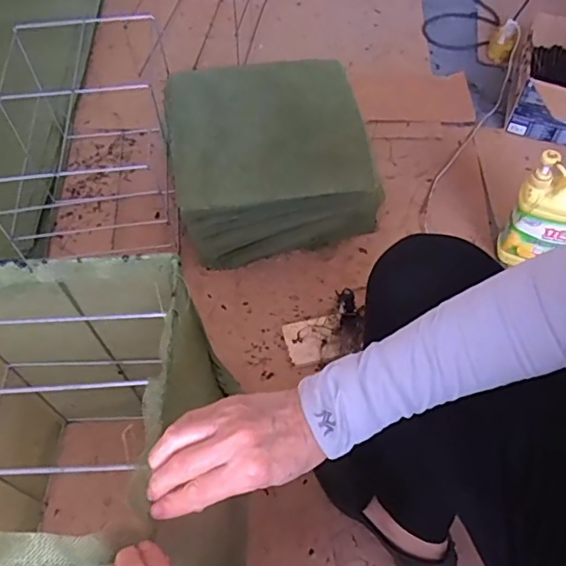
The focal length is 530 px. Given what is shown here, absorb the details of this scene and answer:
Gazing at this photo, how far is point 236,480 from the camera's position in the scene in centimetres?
36.3

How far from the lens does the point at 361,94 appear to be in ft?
4.133

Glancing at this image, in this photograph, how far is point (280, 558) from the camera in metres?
0.736

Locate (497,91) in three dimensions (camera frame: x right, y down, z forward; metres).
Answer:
(0.523, -0.467, 1.303)

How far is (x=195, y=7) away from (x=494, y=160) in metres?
0.959

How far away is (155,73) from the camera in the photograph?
1349 millimetres

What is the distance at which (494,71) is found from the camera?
134.8 centimetres

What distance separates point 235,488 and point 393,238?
0.767 m

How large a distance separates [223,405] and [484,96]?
3.845 feet

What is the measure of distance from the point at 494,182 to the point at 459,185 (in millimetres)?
75

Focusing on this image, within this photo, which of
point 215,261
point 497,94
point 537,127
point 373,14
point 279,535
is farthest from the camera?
point 373,14

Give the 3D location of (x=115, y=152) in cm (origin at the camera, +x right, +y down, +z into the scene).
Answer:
(-37.8, -29.4, 120.3)

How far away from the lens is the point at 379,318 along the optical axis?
0.486 m

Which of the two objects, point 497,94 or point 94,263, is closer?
point 94,263

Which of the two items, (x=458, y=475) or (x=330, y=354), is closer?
(x=458, y=475)

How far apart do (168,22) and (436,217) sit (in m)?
0.895

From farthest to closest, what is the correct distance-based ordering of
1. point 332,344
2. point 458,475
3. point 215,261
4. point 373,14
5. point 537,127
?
point 373,14 → point 537,127 → point 215,261 → point 332,344 → point 458,475

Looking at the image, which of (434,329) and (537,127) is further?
(537,127)

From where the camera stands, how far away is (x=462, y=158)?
1.161 meters

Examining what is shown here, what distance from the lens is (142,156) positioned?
1198mm

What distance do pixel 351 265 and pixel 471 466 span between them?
1.889ft

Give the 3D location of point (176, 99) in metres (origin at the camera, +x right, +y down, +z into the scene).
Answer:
(-0.195, -0.336, 0.975)

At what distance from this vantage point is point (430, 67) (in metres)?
1.370
